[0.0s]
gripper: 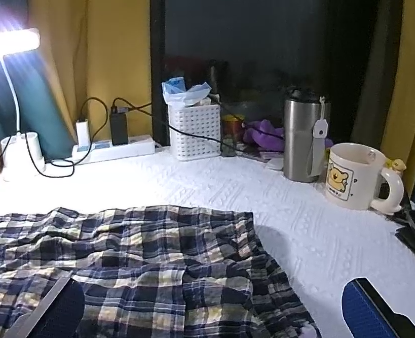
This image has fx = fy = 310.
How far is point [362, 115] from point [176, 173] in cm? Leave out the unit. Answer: 56.2
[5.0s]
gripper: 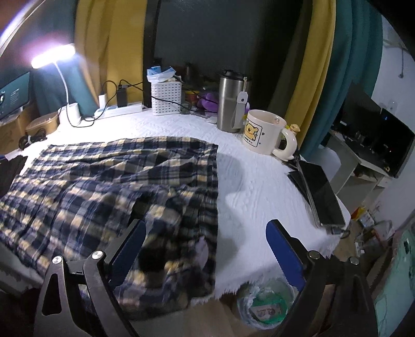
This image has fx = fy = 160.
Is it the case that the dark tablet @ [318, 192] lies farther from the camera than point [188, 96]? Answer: No.
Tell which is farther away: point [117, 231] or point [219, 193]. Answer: point [219, 193]
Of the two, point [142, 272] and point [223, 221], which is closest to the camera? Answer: point [142, 272]
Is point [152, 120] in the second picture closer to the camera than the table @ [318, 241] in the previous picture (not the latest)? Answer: No.
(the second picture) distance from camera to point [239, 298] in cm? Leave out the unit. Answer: 13.7
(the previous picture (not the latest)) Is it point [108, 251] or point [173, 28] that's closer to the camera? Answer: point [108, 251]
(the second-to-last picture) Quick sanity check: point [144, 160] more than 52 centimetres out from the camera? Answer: Yes.
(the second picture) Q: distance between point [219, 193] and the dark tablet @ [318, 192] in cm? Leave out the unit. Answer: 19.5
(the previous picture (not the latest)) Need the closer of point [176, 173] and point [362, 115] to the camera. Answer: point [176, 173]
